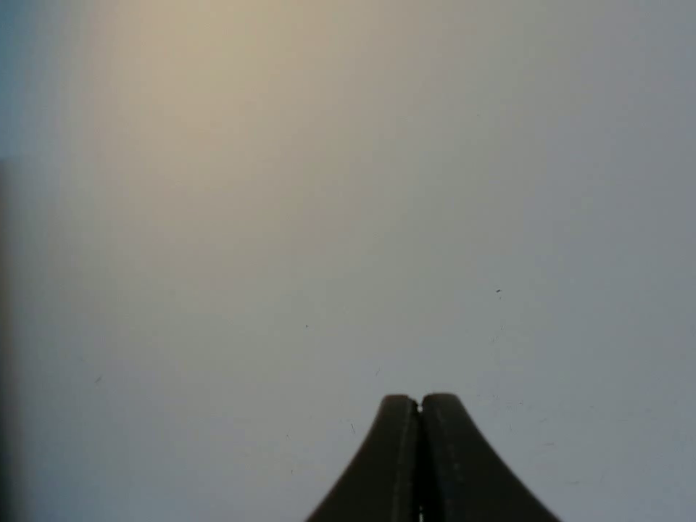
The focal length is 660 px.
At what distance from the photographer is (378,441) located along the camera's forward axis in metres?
0.095

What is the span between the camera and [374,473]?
85 millimetres

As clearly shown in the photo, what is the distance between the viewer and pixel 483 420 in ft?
0.943

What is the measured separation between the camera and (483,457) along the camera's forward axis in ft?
0.289
